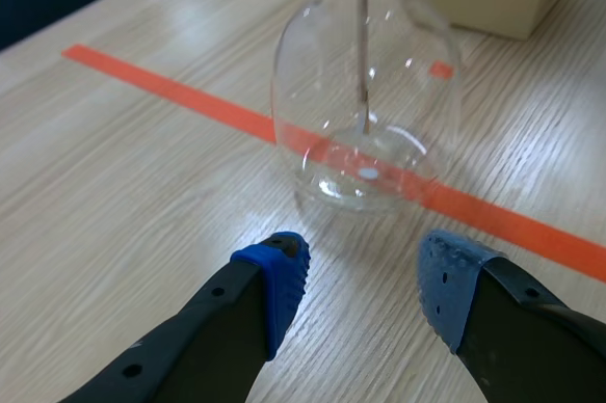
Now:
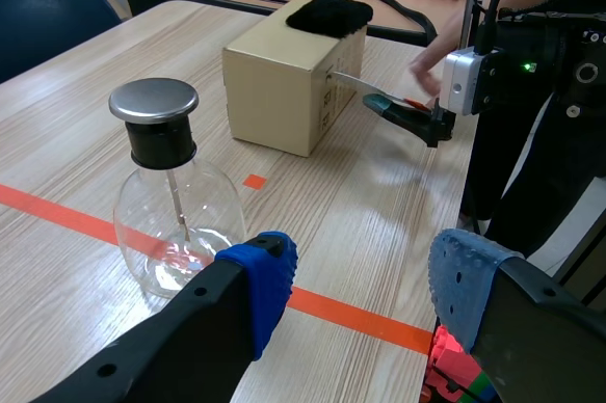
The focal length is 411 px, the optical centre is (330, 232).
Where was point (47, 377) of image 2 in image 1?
[174, 298]
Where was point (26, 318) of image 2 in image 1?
[157, 220]
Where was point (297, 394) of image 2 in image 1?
hidden
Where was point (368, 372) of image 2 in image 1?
out of view
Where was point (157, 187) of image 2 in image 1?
[345, 13]
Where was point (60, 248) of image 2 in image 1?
[200, 140]
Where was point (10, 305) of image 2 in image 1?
[141, 203]
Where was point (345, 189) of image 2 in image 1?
[592, 82]
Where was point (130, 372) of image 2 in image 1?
on the gripper
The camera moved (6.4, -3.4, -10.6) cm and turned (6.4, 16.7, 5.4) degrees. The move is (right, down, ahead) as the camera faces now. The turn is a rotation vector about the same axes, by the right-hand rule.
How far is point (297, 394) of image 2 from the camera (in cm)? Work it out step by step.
Match in image 1: hidden, so can't triangulate
Depth by eye ≈ 27.7 cm
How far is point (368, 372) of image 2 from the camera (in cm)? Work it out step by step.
Match in image 1: out of view, so can't triangulate
Depth by eye ≈ 29.1 cm
